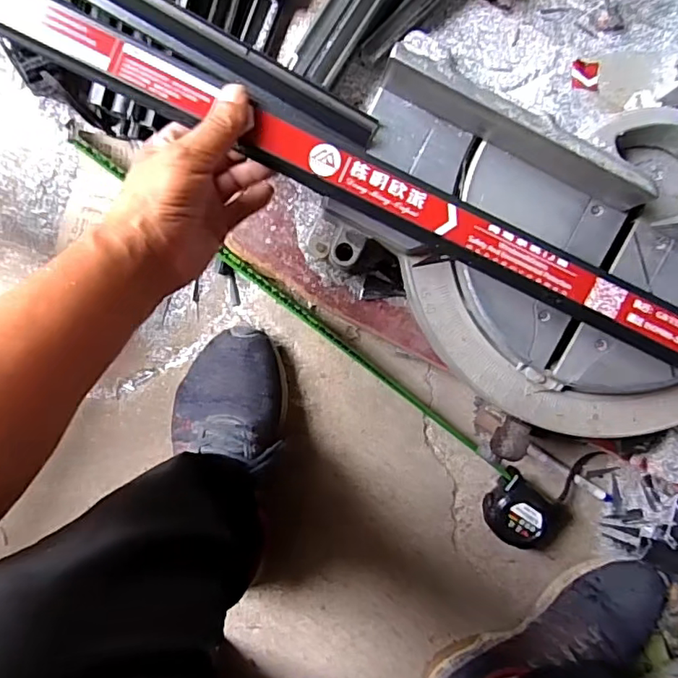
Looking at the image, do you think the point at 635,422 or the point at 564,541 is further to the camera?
the point at 564,541

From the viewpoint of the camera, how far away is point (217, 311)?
0.578 m

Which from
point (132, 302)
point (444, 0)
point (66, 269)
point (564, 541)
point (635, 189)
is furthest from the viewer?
point (564, 541)

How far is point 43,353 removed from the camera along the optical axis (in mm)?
293

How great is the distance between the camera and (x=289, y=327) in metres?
0.580

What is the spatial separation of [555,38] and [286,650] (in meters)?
0.709

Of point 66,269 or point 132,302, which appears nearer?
point 66,269

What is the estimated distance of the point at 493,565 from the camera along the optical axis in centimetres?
61.4

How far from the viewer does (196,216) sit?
1.219ft

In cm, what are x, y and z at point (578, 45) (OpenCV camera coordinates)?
(23.6, -28.8, 54.1)

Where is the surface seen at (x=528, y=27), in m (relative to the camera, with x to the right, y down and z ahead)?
(0.181, -0.297, 0.525)

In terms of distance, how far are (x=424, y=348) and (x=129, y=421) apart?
0.324 meters

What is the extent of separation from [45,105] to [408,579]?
63.3 centimetres

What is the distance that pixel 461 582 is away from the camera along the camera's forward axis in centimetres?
61.7

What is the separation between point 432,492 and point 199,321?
315mm

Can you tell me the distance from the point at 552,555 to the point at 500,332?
0.989 feet

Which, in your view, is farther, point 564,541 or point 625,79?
point 564,541

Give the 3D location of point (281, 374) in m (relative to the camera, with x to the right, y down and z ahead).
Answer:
(-0.060, 0.037, 0.572)

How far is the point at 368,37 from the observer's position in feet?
1.656

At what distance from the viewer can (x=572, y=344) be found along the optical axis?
47.5 cm

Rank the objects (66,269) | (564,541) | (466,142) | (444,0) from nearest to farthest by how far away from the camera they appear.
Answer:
1. (66,269)
2. (466,142)
3. (444,0)
4. (564,541)

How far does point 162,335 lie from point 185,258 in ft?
0.749

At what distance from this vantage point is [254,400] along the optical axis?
0.540 metres
